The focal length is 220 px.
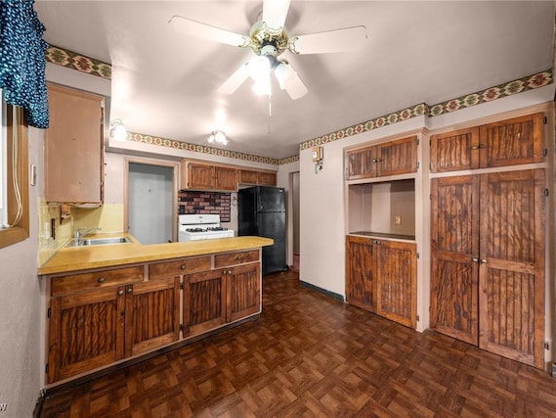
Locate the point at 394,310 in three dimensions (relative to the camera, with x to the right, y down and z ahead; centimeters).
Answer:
(131, 116, 258)

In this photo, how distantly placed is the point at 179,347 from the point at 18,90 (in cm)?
205

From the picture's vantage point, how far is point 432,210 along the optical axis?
246 cm

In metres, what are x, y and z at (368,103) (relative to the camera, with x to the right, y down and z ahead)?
(0.95, -1.12, 2.38)

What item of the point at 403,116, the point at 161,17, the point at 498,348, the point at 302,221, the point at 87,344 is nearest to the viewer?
the point at 161,17

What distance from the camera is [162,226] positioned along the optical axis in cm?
417

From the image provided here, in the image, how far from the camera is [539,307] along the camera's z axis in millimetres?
1893

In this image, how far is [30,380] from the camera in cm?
108

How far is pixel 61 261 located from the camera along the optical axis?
4.58 ft

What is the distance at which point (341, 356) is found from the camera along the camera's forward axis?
1929 millimetres

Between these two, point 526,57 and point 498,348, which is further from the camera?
point 498,348

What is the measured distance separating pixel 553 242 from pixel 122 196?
491cm

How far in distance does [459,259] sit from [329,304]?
4.97ft

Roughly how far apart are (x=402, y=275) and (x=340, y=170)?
1509 mm

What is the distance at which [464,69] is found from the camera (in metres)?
1.84

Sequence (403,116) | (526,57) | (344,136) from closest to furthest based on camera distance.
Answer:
(526,57) → (403,116) → (344,136)

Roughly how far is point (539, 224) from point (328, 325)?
2.01 meters

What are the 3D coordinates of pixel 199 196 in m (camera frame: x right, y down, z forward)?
(-1.52, -0.24, 4.09)

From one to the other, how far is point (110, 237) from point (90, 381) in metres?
1.97

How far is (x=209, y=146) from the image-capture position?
12.6 feet

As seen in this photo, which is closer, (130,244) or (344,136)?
(130,244)

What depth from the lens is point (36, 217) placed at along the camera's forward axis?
4.07 ft

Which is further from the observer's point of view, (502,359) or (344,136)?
(344,136)
